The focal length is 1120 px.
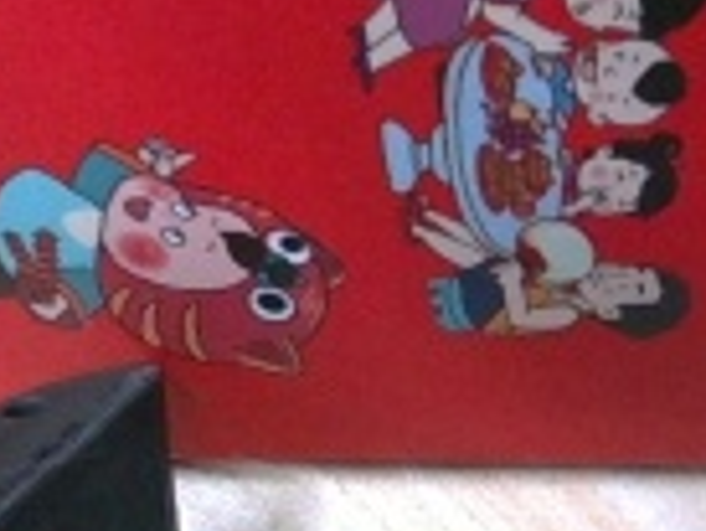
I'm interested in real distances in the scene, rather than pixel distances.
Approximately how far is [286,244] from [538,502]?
0.04m

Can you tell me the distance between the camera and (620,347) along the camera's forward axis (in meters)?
0.08

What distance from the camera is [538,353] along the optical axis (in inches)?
3.12

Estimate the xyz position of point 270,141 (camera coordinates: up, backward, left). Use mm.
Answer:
(7, -71, 5)

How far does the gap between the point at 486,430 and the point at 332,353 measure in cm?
1.8

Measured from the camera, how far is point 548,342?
78mm

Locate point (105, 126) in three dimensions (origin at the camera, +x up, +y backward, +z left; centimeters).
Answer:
(0.8, -7.3, 1.4)

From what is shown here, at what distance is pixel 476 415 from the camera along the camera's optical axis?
0.287 ft

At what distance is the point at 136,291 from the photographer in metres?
0.08

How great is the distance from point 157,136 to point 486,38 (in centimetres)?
2.2

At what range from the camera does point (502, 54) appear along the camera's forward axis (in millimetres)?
64

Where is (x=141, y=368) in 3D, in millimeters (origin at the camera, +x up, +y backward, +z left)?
(-8, -87, 15)

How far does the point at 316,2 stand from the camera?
64 millimetres

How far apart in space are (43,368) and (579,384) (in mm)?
40

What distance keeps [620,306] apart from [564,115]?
1.6 centimetres

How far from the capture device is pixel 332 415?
91 millimetres

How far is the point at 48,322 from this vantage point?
86mm
